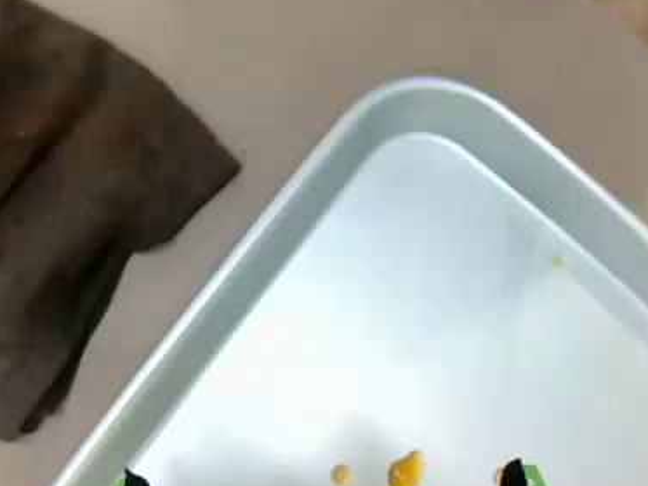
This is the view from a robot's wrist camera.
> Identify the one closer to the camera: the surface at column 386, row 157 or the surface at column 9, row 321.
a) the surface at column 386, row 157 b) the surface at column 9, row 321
b
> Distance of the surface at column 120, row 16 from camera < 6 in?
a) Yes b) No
b
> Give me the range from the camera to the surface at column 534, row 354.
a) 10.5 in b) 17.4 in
a
